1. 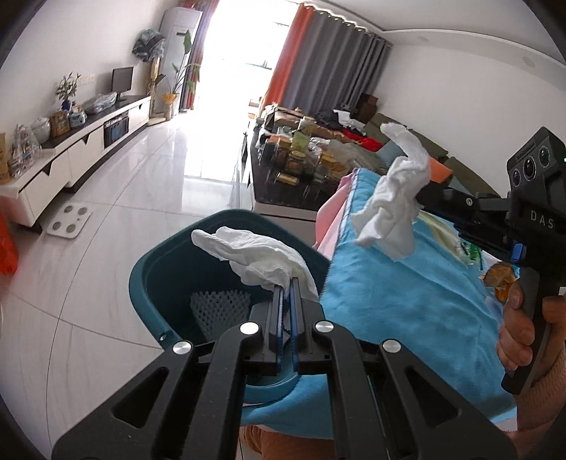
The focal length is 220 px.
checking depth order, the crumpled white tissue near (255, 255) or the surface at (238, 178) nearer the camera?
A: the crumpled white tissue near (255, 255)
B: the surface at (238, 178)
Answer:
A
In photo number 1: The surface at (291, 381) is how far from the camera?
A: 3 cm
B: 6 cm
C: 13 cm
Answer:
C
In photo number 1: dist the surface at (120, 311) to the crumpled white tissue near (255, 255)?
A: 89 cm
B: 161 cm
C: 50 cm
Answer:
A
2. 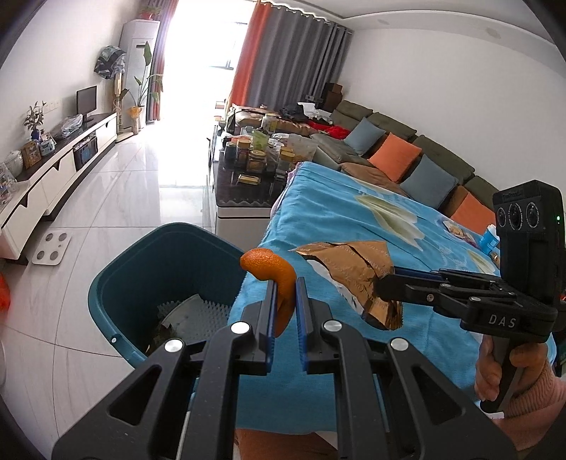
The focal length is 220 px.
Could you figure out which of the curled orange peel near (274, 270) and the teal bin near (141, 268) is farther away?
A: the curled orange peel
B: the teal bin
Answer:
B
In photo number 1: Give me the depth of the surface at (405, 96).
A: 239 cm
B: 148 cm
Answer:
A
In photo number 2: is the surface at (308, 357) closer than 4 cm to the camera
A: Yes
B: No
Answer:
B
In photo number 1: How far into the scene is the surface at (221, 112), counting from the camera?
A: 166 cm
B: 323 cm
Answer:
B
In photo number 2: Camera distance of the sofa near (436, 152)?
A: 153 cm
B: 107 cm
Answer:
A
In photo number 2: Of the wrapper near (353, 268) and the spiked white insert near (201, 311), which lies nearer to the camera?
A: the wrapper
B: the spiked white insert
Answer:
A
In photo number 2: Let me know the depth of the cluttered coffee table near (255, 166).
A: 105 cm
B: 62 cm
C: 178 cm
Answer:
A
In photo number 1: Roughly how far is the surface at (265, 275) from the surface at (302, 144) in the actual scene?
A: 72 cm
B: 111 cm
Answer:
B
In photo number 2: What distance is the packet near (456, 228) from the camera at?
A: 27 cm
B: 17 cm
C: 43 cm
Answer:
C
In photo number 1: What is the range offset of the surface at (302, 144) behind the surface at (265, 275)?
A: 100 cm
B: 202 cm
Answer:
A
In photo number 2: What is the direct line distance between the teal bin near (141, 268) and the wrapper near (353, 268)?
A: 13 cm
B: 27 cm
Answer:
B
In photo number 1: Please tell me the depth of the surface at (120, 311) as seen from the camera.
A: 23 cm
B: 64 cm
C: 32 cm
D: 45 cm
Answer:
B
